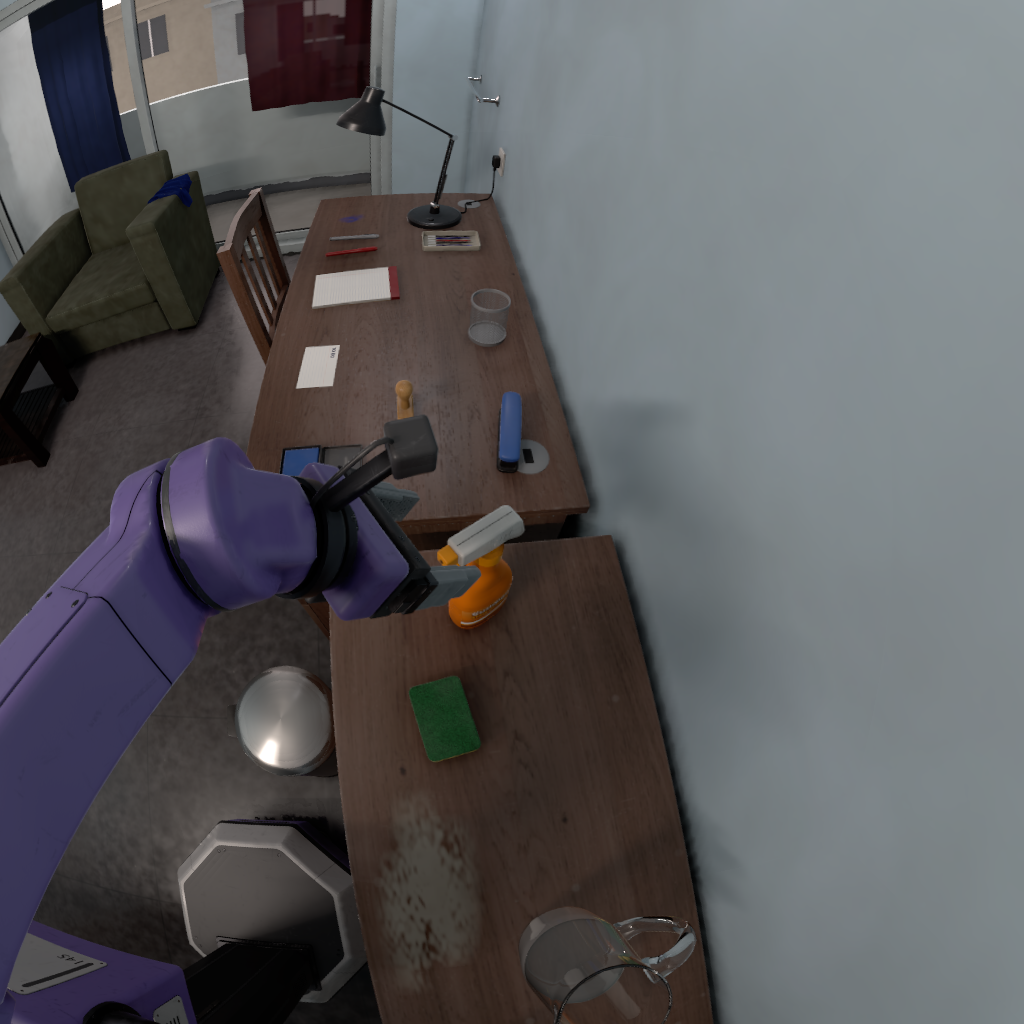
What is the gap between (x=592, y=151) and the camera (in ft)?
2.114

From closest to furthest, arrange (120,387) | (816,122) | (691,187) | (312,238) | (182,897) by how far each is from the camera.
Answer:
1. (816,122)
2. (691,187)
3. (182,897)
4. (312,238)
5. (120,387)

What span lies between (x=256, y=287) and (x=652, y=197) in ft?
3.521

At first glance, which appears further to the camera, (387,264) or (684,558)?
(387,264)

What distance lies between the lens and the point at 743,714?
1.396 ft

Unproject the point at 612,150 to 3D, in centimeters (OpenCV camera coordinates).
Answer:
(15.1, -54.4, 57.7)

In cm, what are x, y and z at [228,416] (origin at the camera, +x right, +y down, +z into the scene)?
(-116.8, -39.3, 173.5)

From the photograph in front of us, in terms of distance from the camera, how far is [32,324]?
1.449 meters

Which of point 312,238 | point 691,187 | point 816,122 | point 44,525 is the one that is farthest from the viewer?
point 44,525

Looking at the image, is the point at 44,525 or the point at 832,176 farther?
the point at 44,525

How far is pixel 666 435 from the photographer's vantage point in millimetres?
563

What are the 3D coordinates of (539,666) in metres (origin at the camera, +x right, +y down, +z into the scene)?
(0.036, 0.202, 0.611)

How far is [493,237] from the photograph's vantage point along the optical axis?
1263 millimetres

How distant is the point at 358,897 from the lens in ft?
1.397

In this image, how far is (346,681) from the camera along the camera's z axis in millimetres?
567

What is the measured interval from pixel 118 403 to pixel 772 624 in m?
2.536

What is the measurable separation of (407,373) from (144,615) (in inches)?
33.34

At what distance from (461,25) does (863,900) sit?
2.899 metres

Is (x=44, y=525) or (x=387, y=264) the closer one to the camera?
(x=387, y=264)

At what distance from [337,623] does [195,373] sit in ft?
6.268

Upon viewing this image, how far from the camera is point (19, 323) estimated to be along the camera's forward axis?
1842 millimetres

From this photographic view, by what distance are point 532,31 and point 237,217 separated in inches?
35.88

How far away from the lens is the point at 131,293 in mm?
1623
